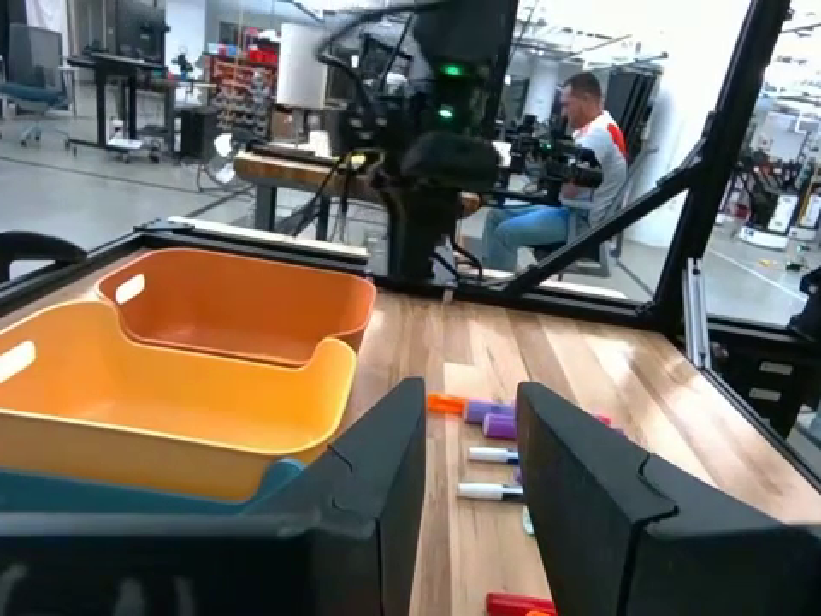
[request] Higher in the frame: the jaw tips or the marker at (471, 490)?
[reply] the jaw tips
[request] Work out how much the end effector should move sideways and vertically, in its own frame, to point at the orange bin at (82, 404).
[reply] left by 10.4 in / down by 5.7 in
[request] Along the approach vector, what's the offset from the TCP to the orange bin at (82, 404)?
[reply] 10.0 in
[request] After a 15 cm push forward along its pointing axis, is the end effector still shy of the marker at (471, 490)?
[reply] yes
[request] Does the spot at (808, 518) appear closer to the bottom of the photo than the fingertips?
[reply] yes
